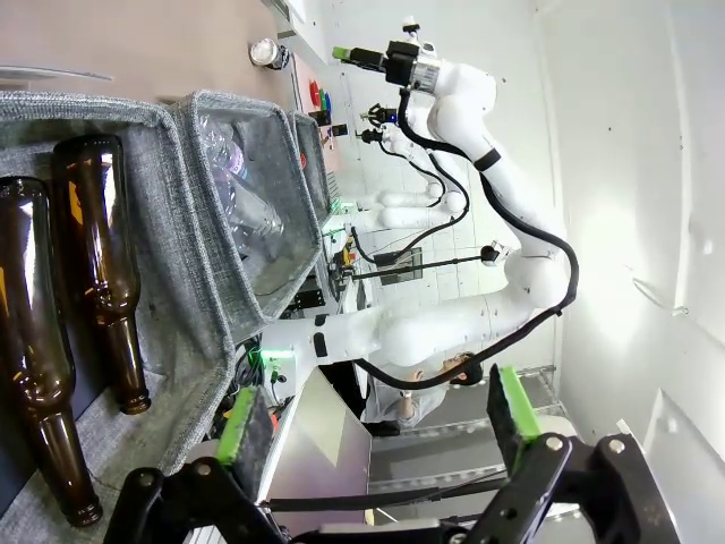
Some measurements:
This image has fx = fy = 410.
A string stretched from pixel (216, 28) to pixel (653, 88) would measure 2.48 metres.
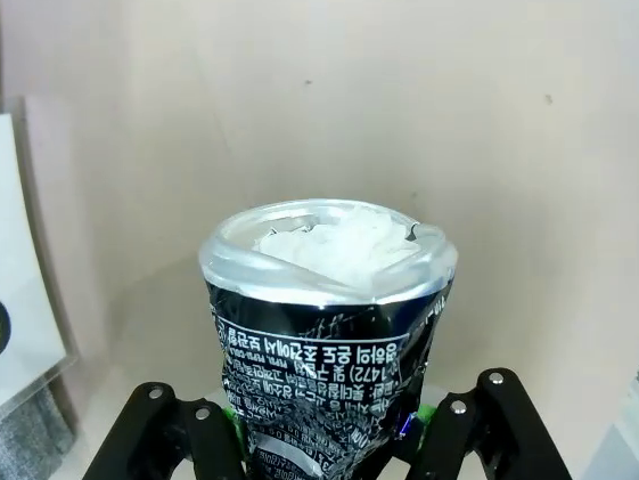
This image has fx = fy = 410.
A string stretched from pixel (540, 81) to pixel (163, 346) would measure 0.18 metres.
